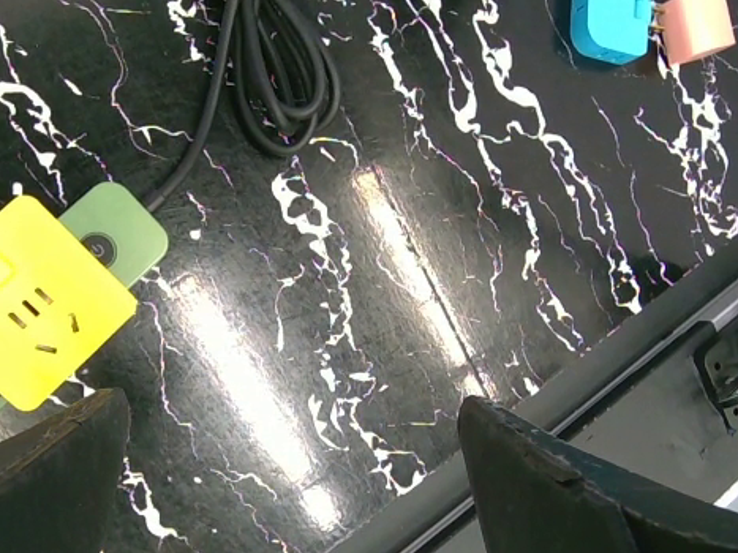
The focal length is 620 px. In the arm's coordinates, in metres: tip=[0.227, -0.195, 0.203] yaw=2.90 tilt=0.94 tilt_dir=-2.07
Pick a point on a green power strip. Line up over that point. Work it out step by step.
Green power strip: at (108, 218)
Where the gripper would land: (176, 374)
Error right in the picture ≈ -0.038 m
Error up in the picture ≈ 0.074 m
Picture right, in the arm's axes = (cos(yaw), sin(yaw)) = (cos(2.90), sin(2.90)) = (-0.971, 0.239)
Picture up, in the arm's axes = (-sin(yaw), cos(yaw)) = (-0.239, -0.971)
Move = error right * picture right + error up * picture up = -0.038 * (-0.971, 0.239) + 0.074 * (-0.239, -0.971) = (0.019, -0.081) m
New position = tip + move = (0.227, -0.195) + (0.019, -0.081) = (0.246, -0.276) m
Length of the move = sqrt(0.019^2 + (-0.081)^2) = 0.083 m
Lined up already (within 0.02 m)? 0.083 >= 0.02, so no
